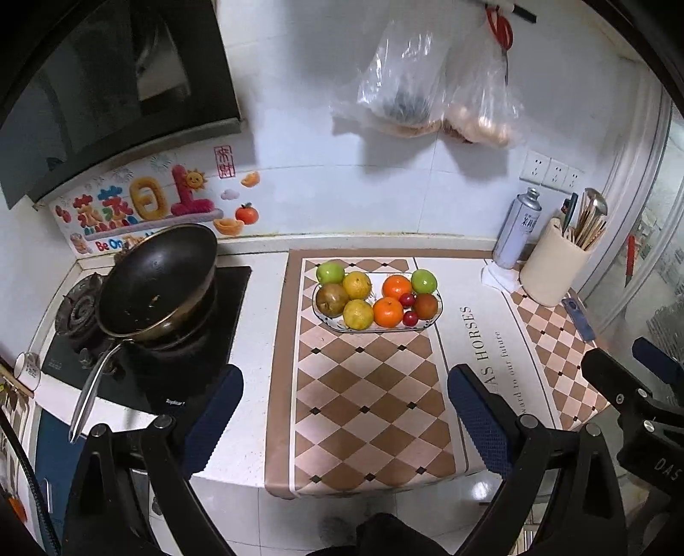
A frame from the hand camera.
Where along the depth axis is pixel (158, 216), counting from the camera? Depth: 58.1 centimetres.
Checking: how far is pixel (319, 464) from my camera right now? 35.2 centimetres, roughly.
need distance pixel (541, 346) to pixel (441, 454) Best guess: 37.1 centimetres.
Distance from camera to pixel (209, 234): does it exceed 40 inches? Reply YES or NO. NO
